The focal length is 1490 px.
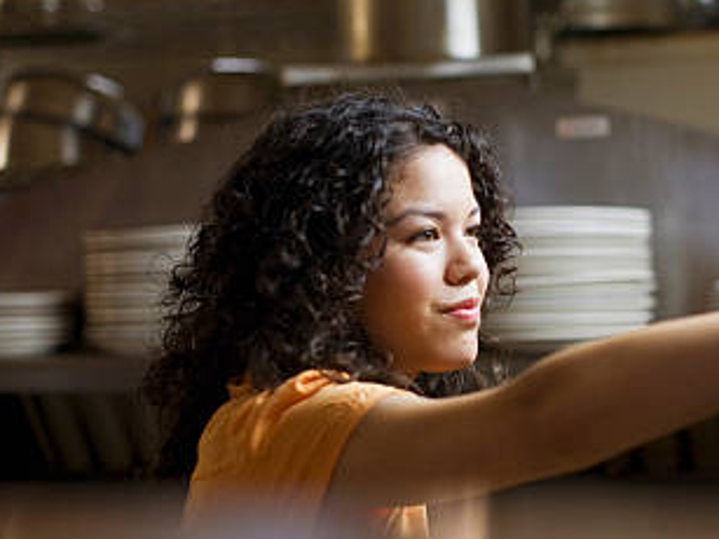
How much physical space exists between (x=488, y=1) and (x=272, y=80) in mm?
895

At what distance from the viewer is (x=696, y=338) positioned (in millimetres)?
770

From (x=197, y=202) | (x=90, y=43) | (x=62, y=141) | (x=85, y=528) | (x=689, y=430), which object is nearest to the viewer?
(x=85, y=528)

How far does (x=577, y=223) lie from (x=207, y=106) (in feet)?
4.53

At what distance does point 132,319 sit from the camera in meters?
2.17

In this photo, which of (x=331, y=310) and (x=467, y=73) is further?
(x=467, y=73)

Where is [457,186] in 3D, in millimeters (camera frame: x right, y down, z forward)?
(78, -66, 1171)

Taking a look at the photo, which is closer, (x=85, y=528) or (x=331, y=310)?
(x=85, y=528)

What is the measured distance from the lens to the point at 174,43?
4.30 m

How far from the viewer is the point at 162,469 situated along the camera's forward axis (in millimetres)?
1343

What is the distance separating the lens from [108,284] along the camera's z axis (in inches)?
86.4

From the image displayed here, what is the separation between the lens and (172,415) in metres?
1.28

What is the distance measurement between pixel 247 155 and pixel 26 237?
1332mm

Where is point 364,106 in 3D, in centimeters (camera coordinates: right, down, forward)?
(0, -14, 124)

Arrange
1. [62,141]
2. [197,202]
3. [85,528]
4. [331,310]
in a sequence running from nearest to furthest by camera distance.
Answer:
[85,528] → [331,310] → [197,202] → [62,141]

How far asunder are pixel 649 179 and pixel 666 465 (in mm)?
436

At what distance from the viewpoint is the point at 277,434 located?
3.29ft

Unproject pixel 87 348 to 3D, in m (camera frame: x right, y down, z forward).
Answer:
(-0.42, 0.12, 2.32)

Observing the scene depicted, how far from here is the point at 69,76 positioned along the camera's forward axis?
3.29m

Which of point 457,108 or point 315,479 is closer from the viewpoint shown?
point 315,479

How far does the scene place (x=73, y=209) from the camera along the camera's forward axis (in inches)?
98.3

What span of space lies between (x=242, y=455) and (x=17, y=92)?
237cm

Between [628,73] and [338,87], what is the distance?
5.08ft
